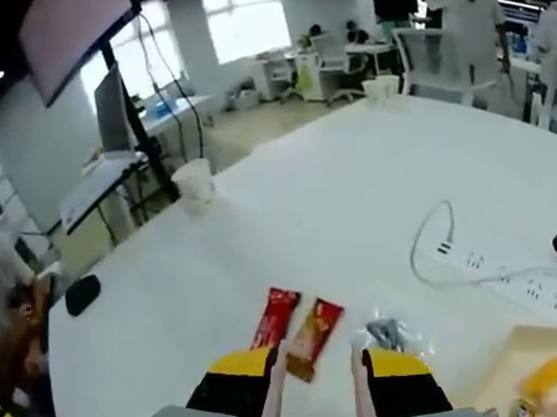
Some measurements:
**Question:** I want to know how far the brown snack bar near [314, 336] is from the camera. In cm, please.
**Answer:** 22.5

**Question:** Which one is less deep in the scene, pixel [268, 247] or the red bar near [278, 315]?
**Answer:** red bar near [278, 315]

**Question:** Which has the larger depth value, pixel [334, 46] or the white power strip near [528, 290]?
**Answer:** pixel [334, 46]

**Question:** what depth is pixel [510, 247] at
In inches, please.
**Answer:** 9.1

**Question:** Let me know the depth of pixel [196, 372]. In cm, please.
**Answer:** 23.8

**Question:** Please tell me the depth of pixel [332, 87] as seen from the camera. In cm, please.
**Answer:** 347.9

